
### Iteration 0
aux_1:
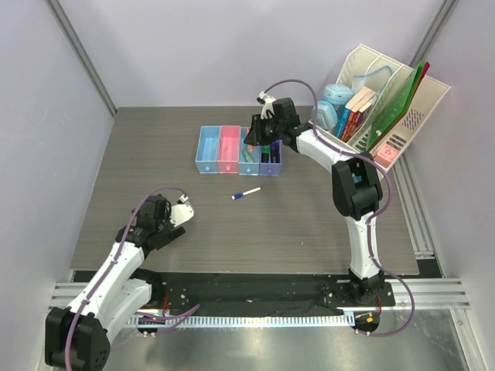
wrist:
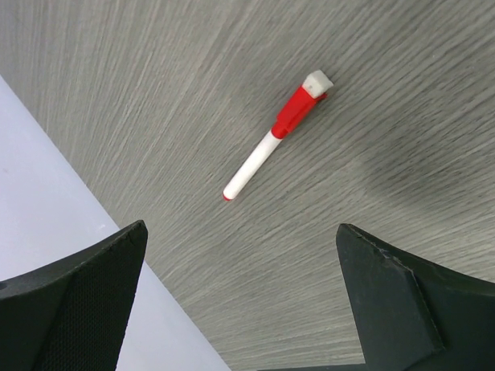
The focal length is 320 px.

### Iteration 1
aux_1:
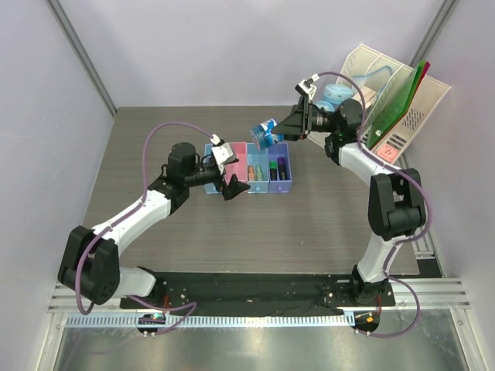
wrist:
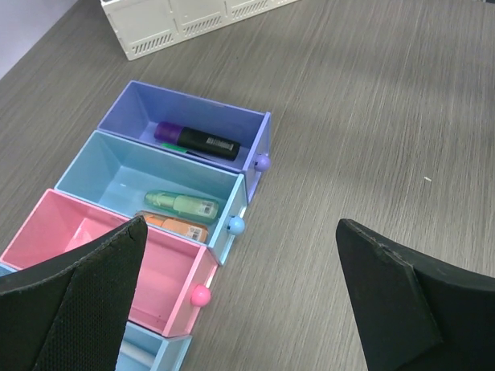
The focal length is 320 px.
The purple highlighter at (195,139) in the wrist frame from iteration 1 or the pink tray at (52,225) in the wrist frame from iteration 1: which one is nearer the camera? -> That's the pink tray.
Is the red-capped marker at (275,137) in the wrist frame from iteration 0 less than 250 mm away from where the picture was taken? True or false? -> true
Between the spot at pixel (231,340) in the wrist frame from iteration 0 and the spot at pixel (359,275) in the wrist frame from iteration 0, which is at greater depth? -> The more distant is the spot at pixel (231,340) in the wrist frame from iteration 0.
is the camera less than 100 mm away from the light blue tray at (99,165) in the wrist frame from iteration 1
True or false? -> false
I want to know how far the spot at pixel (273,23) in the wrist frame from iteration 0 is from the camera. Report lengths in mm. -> Somewhere near 156 mm.
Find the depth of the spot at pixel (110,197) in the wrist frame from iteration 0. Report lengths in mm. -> The depth is 353 mm.
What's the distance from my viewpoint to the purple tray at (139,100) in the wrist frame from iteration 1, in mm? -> It's about 378 mm away.
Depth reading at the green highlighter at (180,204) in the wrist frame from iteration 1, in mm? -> Looks like 344 mm.
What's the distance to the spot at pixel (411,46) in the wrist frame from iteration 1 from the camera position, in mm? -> The camera is 459 mm from the spot at pixel (411,46) in the wrist frame from iteration 1.
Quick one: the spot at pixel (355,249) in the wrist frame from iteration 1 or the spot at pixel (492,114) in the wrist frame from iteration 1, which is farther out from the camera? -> The spot at pixel (492,114) in the wrist frame from iteration 1 is further away.
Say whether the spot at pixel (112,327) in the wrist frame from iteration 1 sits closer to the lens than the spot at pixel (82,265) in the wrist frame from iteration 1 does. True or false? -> false
